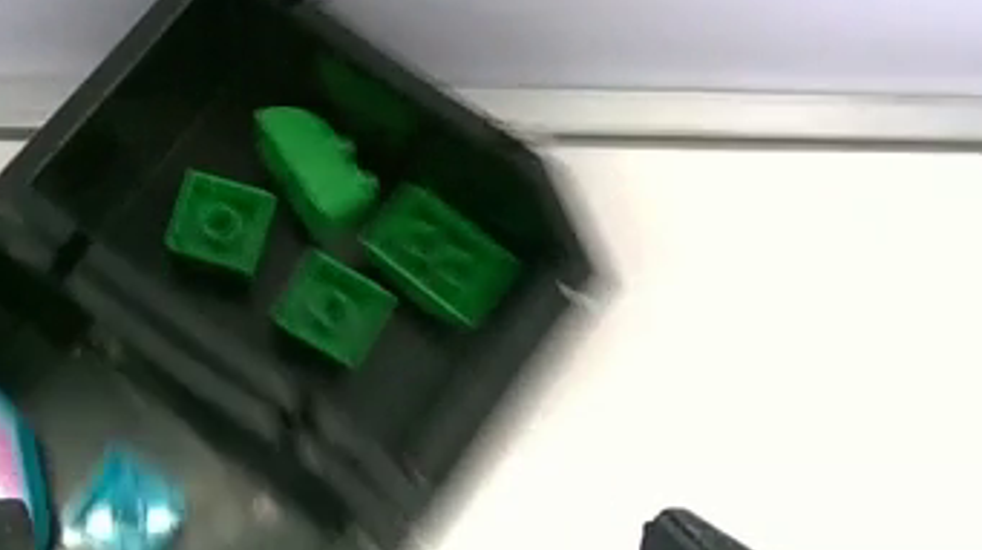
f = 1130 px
Comparing the black tray at pixel x=306, y=462 with the green brick at pixel x=332, y=309, the nearer to the camera is the black tray.
The real-world width of the green brick at pixel x=332, y=309 is close to 38 millimetres.
